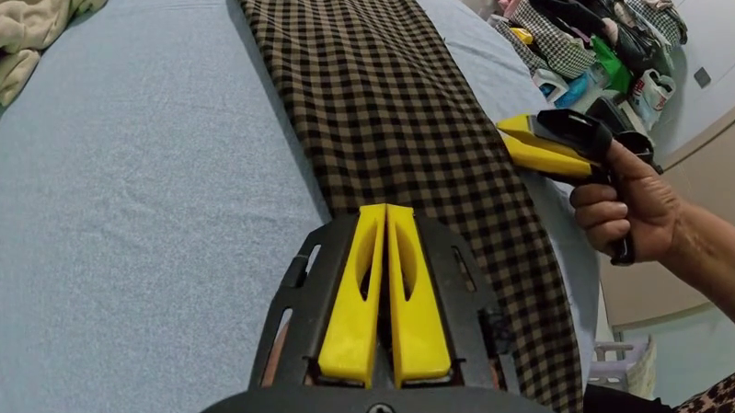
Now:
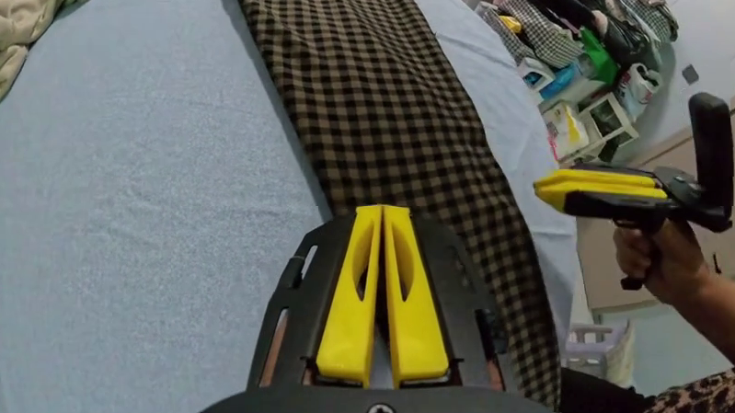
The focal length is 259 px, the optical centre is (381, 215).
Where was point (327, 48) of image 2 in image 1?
[329, 53]
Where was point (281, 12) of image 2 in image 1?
[283, 20]
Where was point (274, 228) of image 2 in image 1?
[270, 235]
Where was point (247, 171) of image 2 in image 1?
[244, 176]
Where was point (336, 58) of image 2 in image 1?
[337, 63]
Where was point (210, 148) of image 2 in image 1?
[207, 152]
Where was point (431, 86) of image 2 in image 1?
[440, 89]
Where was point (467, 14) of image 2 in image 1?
[477, 22]
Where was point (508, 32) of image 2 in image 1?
[520, 44]
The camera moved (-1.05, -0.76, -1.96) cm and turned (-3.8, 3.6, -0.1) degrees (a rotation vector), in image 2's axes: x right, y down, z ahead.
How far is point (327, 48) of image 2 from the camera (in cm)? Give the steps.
Match in image 1: (329, 53)
Lens distortion: too large to triangulate
Depth by eye ≈ 27.4 cm
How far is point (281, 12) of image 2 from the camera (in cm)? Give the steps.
Match in image 1: (283, 20)
Lens distortion: too large to triangulate
Depth by eye ≈ 27.1 cm
